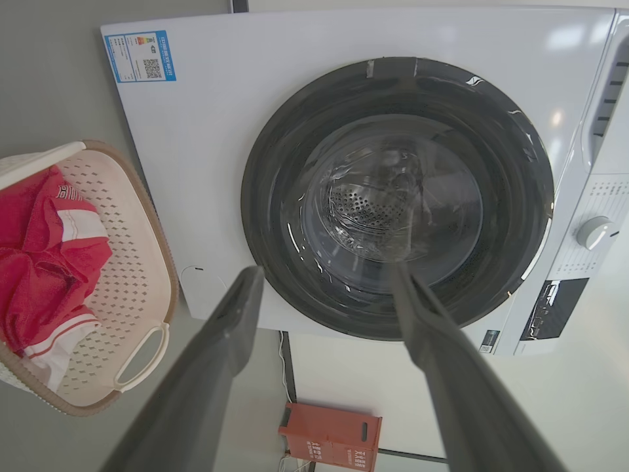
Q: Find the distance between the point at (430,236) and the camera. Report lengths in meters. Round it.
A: 0.59 meters
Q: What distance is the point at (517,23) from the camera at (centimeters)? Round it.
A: 39 centimeters
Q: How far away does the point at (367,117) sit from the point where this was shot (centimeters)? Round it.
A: 48 centimeters
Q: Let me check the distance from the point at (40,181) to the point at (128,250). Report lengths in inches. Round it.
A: 6 inches
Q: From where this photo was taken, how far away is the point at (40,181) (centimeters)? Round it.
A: 42 centimeters
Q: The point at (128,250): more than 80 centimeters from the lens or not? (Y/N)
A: N
